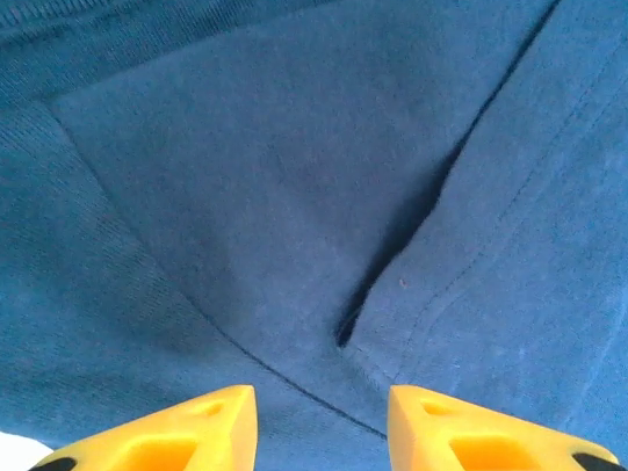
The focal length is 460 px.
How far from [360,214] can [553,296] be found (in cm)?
7.5

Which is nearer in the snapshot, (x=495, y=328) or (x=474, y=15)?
(x=474, y=15)

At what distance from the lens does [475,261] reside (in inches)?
5.20

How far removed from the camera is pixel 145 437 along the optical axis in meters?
0.071

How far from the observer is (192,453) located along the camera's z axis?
0.232 feet

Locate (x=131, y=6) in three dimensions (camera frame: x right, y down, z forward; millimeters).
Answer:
(-35, -44, 88)

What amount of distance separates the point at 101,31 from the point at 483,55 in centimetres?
8.5

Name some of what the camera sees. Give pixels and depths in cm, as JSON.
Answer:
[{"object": "hem", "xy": [401, 248], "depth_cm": 12.4}]

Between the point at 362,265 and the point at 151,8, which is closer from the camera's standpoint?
the point at 151,8

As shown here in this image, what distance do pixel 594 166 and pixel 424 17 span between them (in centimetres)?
6.9

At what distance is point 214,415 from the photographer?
7.6cm

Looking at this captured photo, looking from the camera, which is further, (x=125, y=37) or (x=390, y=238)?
(x=390, y=238)

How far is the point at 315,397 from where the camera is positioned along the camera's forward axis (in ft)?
0.444

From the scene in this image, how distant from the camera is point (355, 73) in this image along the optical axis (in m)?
0.103

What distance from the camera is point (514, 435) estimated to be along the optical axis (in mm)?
69

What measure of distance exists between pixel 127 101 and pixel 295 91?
0.117 feet

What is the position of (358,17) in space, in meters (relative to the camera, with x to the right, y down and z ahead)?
(0.010, -0.047, 0.099)

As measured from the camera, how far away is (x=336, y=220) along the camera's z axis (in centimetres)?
11.6
